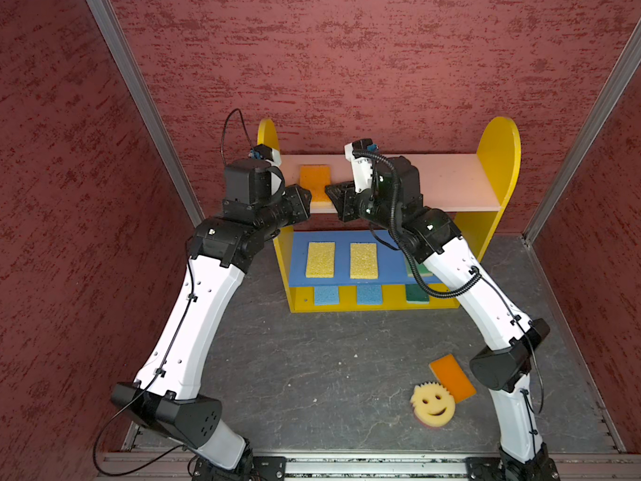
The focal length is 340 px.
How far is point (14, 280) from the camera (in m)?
0.566
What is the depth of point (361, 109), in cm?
91.1
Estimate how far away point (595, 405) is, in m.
0.897
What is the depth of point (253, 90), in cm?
88.1
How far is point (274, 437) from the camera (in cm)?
80.7
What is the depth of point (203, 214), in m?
1.210
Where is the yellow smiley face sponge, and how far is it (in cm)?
(431, 404), 82.6 cm
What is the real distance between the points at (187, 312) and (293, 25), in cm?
69.0
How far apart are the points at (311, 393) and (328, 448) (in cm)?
13.8
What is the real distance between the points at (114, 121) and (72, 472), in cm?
76.6
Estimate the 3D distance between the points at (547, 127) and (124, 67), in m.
1.115
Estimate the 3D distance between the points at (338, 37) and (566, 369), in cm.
101.9
